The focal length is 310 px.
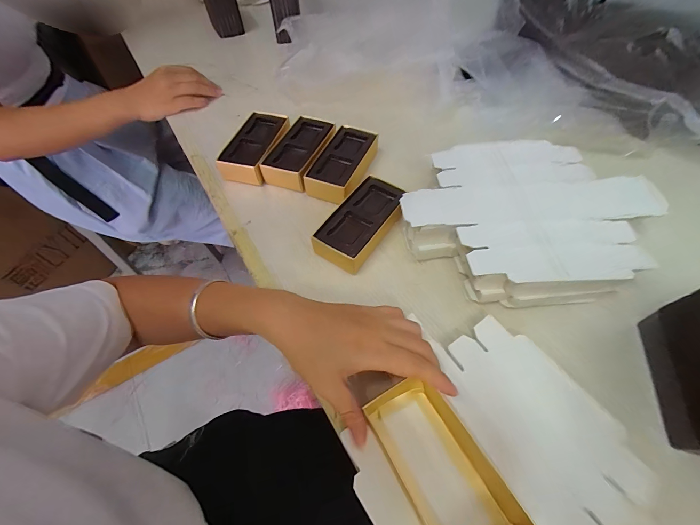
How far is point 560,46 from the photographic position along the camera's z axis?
1.538 feet

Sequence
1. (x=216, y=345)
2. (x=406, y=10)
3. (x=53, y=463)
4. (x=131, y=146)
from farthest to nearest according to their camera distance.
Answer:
(x=216, y=345) > (x=131, y=146) > (x=406, y=10) > (x=53, y=463)

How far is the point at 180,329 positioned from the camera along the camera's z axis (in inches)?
11.56

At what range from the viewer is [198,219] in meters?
0.832

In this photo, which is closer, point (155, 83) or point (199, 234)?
point (155, 83)

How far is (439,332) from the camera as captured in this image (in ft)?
0.952

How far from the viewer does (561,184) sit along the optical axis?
33.5 cm

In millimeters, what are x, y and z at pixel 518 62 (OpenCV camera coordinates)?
(260, -308, 473)

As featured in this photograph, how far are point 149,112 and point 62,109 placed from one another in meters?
0.110

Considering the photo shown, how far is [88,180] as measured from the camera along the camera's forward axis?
668mm

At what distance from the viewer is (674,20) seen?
14.22 inches

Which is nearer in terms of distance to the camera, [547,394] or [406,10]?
[547,394]

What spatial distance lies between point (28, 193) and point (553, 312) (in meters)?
0.990

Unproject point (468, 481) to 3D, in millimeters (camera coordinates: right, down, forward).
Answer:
(86, 158, 222)

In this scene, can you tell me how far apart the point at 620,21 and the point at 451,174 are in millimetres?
318

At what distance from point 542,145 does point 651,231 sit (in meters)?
0.161

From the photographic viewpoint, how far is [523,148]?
1.173 ft

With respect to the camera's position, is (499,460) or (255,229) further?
(255,229)

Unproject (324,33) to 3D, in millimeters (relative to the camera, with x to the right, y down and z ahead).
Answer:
(-43, -385, 517)

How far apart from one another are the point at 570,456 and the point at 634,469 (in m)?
0.044

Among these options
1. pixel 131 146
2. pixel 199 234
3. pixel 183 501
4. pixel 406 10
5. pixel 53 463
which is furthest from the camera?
pixel 199 234

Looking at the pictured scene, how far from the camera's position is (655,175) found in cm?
42.0

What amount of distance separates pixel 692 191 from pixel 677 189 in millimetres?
17
